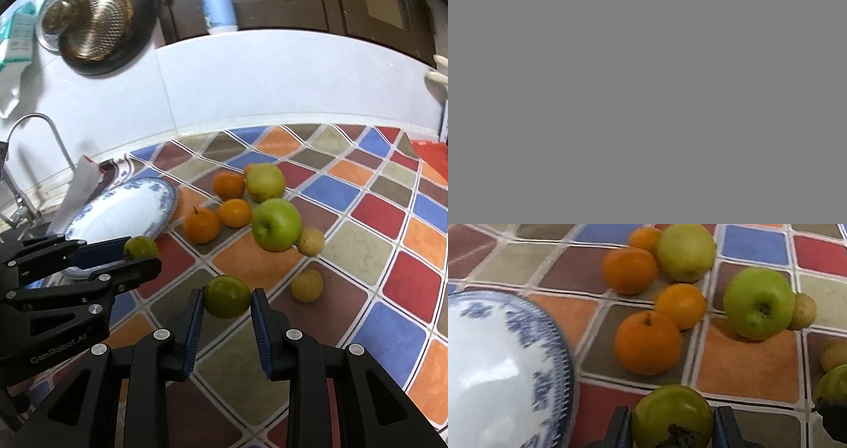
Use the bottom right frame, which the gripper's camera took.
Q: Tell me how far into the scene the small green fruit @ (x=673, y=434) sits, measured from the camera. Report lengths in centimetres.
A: 11.1
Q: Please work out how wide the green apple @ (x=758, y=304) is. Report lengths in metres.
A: 0.049
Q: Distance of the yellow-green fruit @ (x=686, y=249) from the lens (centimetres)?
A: 25.2
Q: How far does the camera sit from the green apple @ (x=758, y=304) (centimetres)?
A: 20.9
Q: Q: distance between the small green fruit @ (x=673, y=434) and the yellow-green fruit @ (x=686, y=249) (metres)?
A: 0.172
